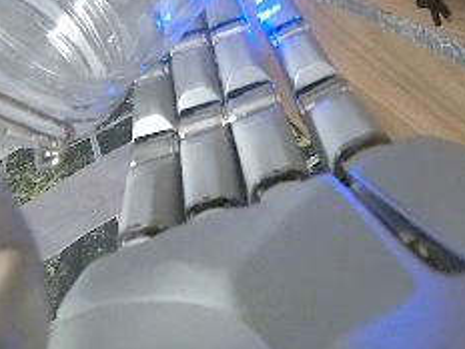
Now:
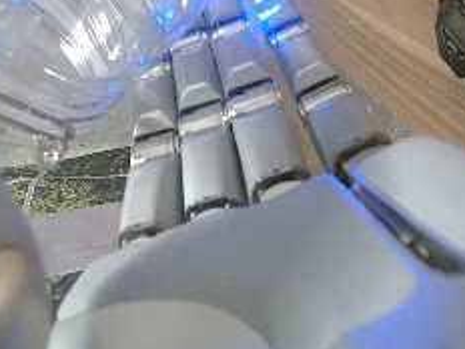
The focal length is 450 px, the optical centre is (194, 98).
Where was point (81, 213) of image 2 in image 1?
[59, 188]
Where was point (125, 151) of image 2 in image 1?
hidden
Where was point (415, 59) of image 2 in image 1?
out of view
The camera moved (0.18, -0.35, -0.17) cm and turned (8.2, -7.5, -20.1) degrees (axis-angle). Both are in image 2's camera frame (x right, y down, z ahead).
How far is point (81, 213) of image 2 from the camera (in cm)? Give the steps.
In image 1: (59, 188)
Lens distortion: small, but non-square pixels can throw off triangulation
Depth by eye ≈ 81.0 cm
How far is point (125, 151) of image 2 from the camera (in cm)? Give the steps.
In image 1: hidden, so can't triangulate
Depth by eye ≈ 103.0 cm
